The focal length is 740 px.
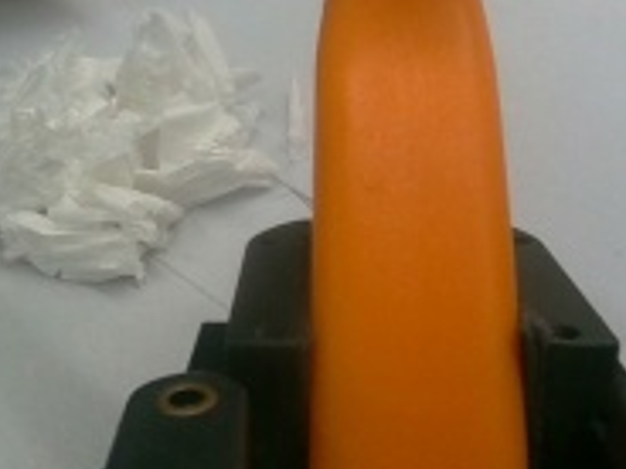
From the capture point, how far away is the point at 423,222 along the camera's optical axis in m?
0.083

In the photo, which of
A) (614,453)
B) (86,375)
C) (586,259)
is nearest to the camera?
(614,453)

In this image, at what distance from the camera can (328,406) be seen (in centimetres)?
7.7

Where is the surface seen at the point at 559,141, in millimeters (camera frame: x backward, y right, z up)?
(-283, 95, 36)

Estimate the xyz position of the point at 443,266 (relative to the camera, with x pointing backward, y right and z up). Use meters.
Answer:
(-0.081, 0.014, -0.004)

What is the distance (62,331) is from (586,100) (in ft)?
0.720

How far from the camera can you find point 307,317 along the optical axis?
0.272ft

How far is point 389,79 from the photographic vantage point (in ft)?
0.294

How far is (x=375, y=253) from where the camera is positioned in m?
0.082

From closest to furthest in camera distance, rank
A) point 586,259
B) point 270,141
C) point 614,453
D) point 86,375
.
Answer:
point 614,453, point 86,375, point 586,259, point 270,141

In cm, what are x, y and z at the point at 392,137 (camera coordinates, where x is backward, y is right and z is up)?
(-8.7, 0.9, 1.1)

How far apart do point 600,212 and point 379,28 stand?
0.186 meters

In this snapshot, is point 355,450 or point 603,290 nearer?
point 355,450

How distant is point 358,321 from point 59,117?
7.98 inches

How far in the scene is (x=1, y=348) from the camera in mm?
226

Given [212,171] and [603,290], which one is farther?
[212,171]

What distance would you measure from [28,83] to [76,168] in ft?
0.158

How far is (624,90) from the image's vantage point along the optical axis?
30.5 centimetres

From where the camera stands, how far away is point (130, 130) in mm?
249

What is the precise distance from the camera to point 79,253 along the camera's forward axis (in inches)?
9.39

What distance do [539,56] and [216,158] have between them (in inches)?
6.28

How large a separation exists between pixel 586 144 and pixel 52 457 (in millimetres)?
215
